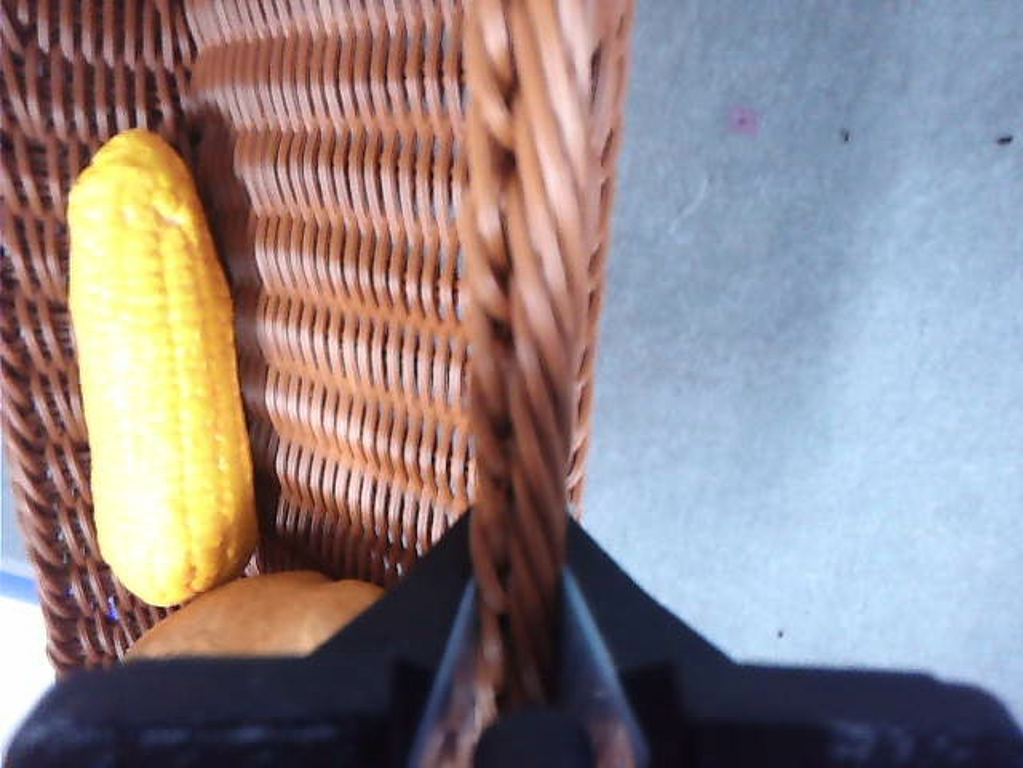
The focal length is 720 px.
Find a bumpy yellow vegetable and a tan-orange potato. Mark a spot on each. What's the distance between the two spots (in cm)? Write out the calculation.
Bumpy yellow vegetable: at (162, 360), depth ≈ 20.1 cm
Tan-orange potato: at (258, 615), depth ≈ 19.0 cm
Difference across the image ≈ 7.4 cm
Depth difference = 20.1 - 19.0 = 1.1 cm
Straight-line distance = sqrt(difference across the image^2 + depth difference^2) = sqrt(7.4^2 + 1.1^2) = 7.5 cm
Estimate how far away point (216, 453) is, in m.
0.212
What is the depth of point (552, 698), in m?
0.096
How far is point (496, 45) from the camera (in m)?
0.088
